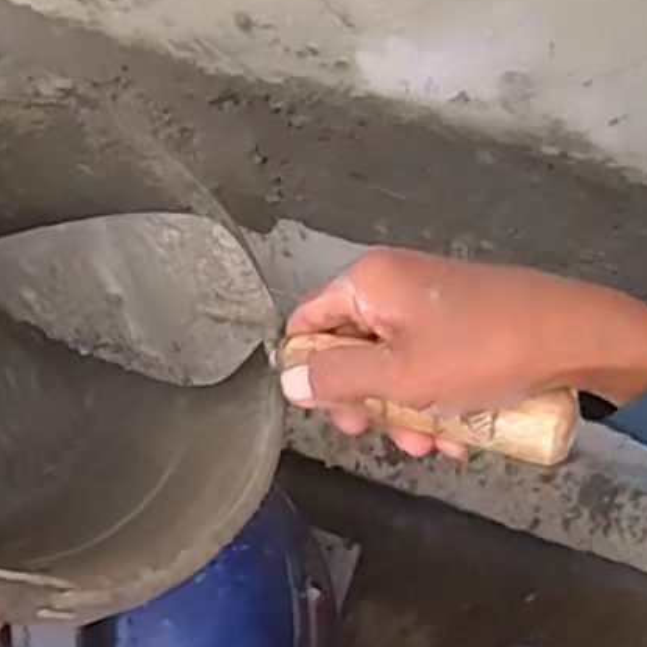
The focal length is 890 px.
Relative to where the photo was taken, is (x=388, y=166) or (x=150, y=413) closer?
(x=150, y=413)

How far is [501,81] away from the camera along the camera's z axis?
496mm

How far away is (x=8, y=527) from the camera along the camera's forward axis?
1.712ft

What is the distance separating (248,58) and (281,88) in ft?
0.104

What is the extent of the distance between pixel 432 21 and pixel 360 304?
19.1 centimetres

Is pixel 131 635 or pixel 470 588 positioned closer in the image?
pixel 131 635

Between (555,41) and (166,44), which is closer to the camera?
(555,41)

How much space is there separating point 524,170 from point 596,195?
0.049 metres

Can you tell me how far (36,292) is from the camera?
0.466 m

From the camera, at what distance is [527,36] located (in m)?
0.457

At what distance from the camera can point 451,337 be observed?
1.100 ft

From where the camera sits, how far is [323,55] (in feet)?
1.738

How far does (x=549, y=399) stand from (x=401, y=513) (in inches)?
44.66

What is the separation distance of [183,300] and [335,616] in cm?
106.8

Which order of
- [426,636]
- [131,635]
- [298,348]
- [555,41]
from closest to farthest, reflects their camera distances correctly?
[298,348] → [555,41] → [131,635] → [426,636]

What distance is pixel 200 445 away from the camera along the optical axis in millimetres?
497

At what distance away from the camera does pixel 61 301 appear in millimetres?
467

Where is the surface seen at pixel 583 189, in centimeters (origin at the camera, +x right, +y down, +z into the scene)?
(16.8, -8.7, 57.1)

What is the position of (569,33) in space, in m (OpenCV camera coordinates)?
(0.123, -0.145, 0.443)

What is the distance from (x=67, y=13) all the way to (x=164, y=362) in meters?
0.262

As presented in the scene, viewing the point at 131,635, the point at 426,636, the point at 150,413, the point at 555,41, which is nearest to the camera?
the point at 555,41

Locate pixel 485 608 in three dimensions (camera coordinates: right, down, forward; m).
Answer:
(0.254, 0.447, 1.396)

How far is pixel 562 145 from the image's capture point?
533 mm
